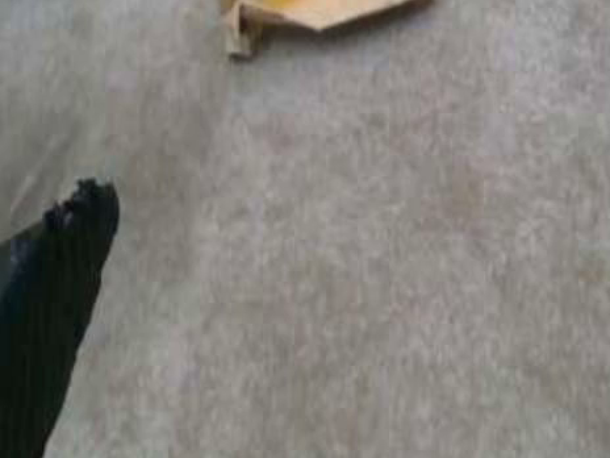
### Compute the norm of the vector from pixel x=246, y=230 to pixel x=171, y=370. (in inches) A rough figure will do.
Looks like 3 in.

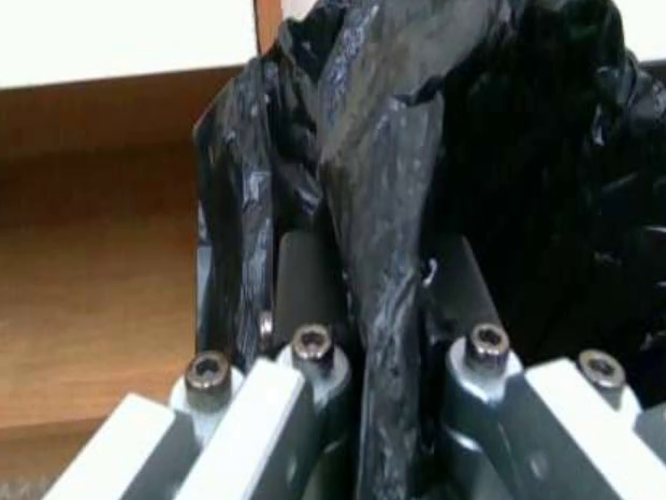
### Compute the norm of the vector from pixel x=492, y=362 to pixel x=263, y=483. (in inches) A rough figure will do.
Looks like 2 in.

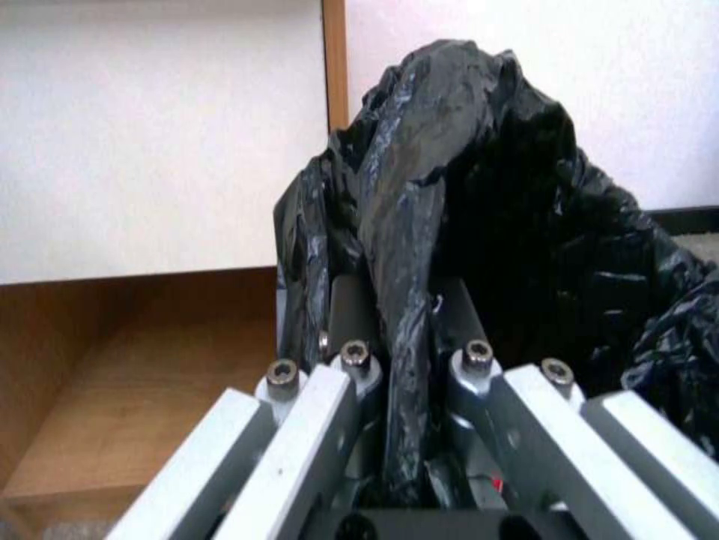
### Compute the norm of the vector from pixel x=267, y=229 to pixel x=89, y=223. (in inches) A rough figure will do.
Looks like 5 in.

